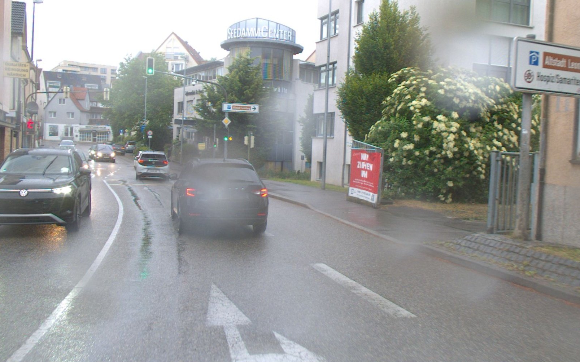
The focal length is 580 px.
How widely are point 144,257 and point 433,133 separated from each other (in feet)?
44.8

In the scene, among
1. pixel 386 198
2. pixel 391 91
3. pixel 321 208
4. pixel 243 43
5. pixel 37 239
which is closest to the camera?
pixel 37 239

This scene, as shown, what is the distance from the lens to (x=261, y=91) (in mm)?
56524

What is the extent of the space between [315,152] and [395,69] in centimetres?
1442

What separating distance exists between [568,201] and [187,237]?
7.04m

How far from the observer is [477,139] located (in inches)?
800

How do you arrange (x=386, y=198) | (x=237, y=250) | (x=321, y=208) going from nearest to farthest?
1. (x=237, y=250)
2. (x=321, y=208)
3. (x=386, y=198)

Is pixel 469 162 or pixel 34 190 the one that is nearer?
pixel 34 190

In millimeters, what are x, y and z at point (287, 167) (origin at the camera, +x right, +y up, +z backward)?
(-280, 1445, -63945)

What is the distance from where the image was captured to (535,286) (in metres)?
7.16

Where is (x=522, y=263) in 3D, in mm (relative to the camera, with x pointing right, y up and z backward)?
(3169, -1073, -7920)

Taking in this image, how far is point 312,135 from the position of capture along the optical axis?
43326 mm

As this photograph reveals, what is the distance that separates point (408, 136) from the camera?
70.4ft

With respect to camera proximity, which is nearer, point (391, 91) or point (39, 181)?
point (39, 181)

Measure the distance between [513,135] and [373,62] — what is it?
6.35m

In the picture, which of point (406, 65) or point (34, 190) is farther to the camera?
point (406, 65)

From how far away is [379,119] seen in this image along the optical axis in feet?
76.1

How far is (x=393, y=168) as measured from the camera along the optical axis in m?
21.1

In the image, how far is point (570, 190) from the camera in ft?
34.6

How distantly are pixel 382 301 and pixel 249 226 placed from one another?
470cm

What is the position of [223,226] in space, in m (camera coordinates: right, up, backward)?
(-1.19, -0.79, -10.61)

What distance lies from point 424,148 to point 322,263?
1298 cm

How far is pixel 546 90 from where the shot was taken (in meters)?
8.76
